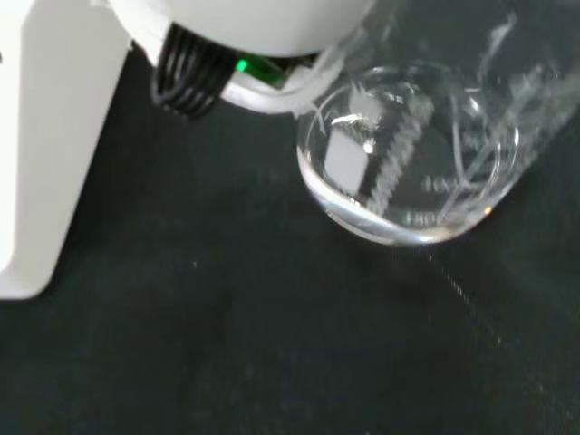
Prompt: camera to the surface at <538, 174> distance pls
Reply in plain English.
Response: I'd estimate 17.1 cm.

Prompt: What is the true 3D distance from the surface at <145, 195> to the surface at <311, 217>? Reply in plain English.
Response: Roughly 5.7 cm.

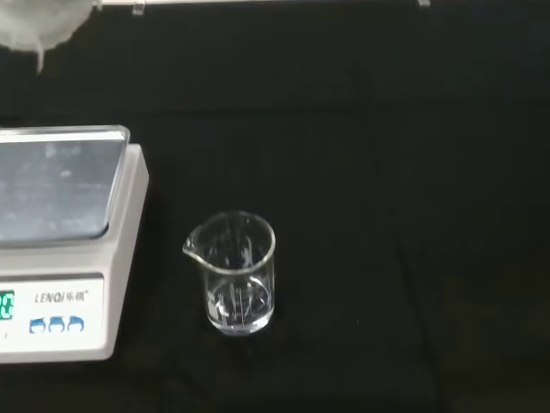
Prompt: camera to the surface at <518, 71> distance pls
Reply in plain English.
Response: I'd estimate 79.2 cm.

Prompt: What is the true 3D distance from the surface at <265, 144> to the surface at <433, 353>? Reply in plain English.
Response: Roughly 32.5 cm.

